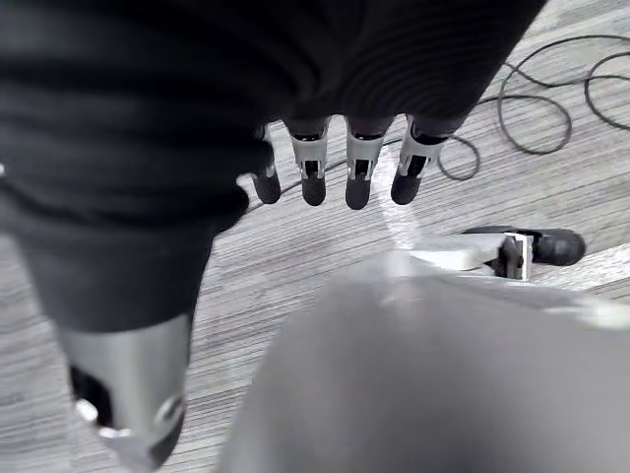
> How far does the spot at pixel (321, 156) lie from the point of view of this shot?
Measured from the camera, the spot at pixel (321, 156) is 6.1 inches away.
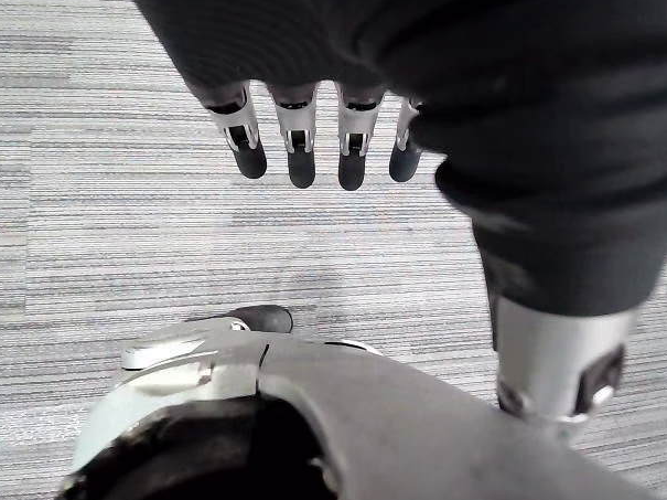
> How far does the spot at pixel (282, 195) lie from the point of view of this shot?
Measured from the camera, the spot at pixel (282, 195) is 23.3 inches away.
